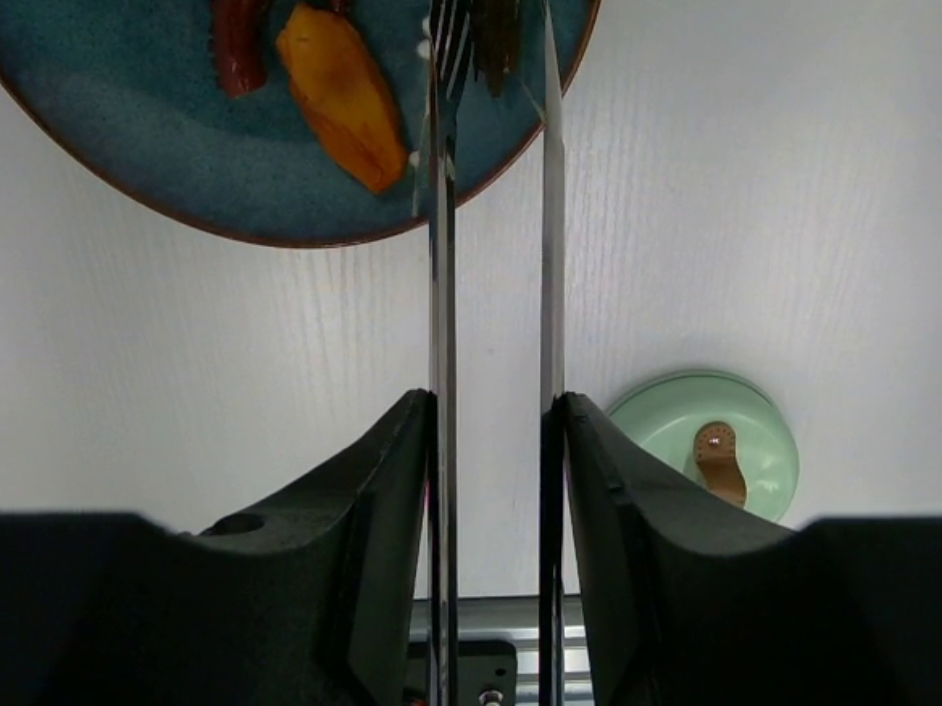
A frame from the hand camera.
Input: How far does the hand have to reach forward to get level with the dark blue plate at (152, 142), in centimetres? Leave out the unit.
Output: 11.3
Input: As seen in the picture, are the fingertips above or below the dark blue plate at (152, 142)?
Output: below
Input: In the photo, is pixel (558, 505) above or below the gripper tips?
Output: below
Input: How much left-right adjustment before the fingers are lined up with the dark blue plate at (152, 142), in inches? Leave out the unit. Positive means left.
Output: 5.0
